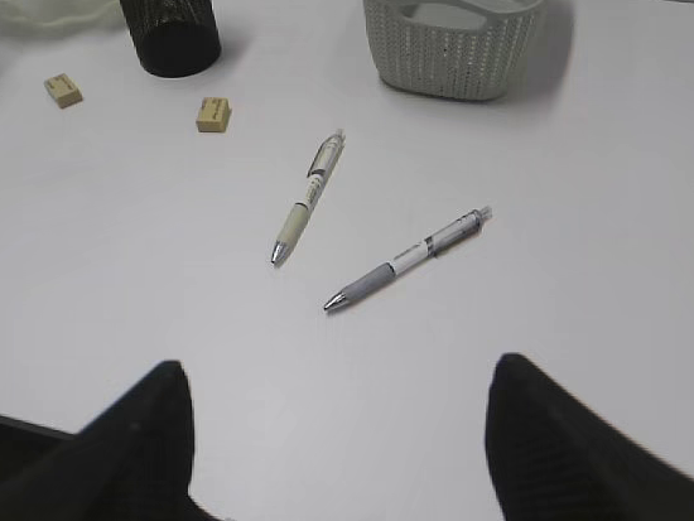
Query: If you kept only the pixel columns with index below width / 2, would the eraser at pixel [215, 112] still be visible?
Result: yes
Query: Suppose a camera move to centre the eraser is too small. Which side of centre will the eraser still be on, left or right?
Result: left
